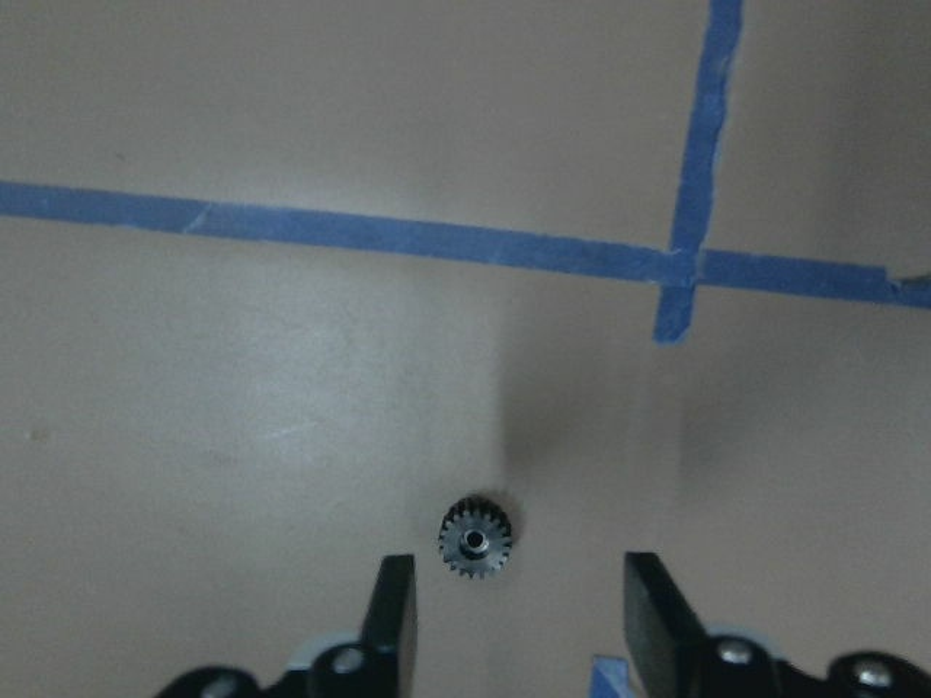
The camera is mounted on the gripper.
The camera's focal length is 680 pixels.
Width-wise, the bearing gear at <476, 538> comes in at 2.2cm.
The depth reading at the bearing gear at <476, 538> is 20.3cm.
